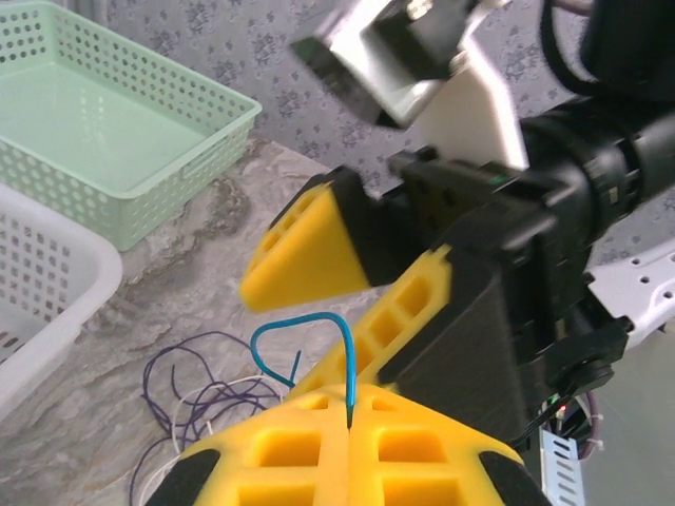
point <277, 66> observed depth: 0.640 meters
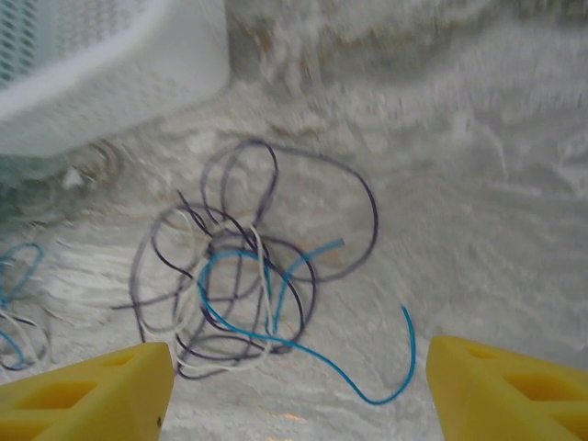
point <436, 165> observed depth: 0.196 meters
